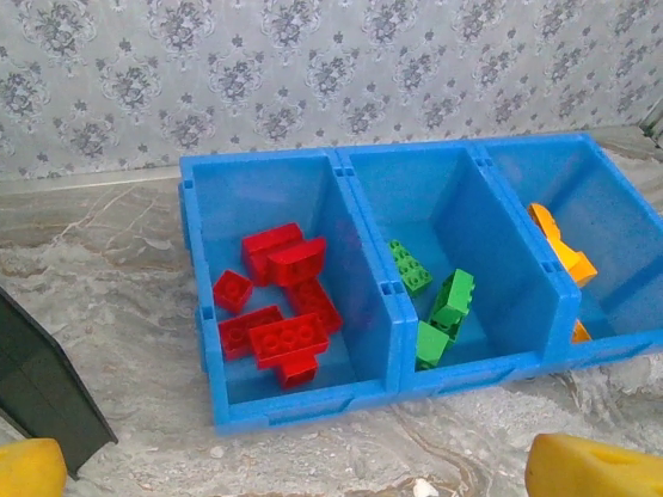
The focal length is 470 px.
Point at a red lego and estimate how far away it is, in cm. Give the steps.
Location: (231, 289)
Edges: (223, 308), (240, 275)
Size in the image = sqrt((240 - 223)^2 + (308 - 275)^2) = 37 px
True size ≈ 3.8 cm
Distance = focal length * true size / size in the image = 470 * 3.8 / 37 = 48.3 cm
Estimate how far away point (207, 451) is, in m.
0.399
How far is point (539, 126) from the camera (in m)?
0.732
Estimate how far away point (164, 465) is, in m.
0.388
